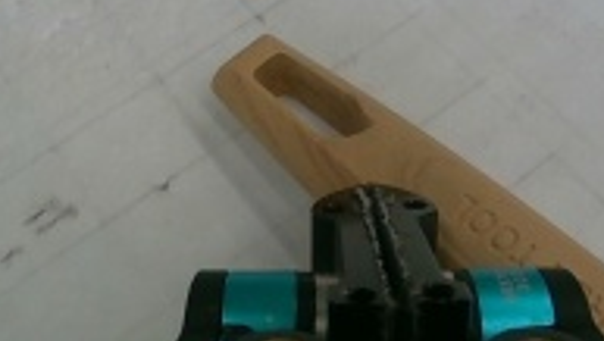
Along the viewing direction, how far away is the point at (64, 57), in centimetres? 13.5 centimetres
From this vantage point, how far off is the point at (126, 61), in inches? 5.3 inches
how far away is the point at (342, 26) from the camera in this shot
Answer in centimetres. 13.6 centimetres
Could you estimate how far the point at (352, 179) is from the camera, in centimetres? 10.3 centimetres
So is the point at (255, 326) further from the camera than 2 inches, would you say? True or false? true
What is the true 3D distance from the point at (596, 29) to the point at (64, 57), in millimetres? 104 millimetres
